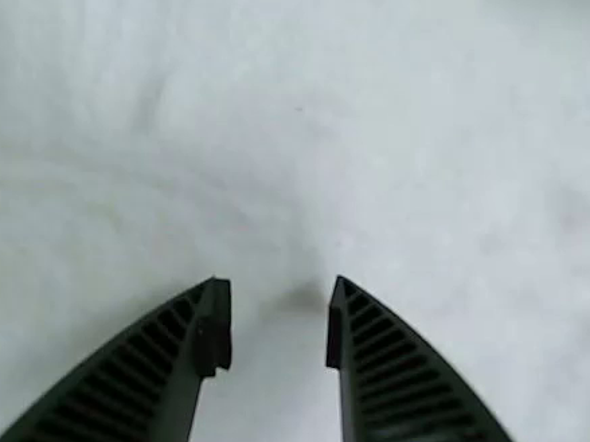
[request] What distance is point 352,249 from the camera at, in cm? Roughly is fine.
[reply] 13 centimeters
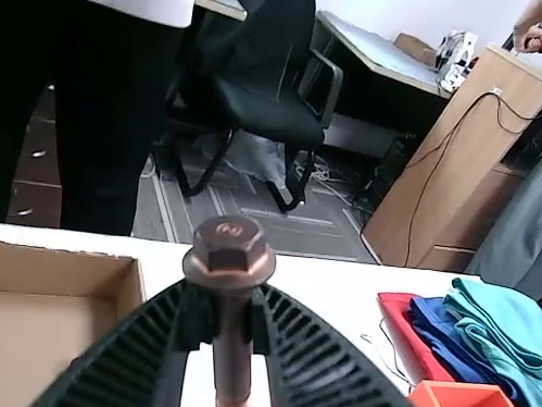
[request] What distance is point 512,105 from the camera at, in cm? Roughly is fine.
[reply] 161 centimeters
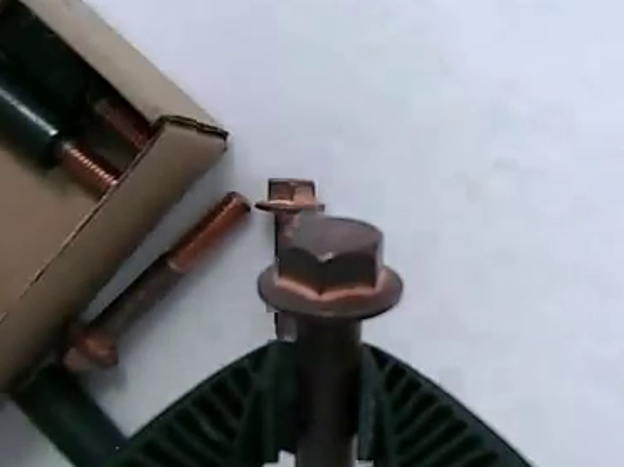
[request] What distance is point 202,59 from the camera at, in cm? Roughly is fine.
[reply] 25 centimeters
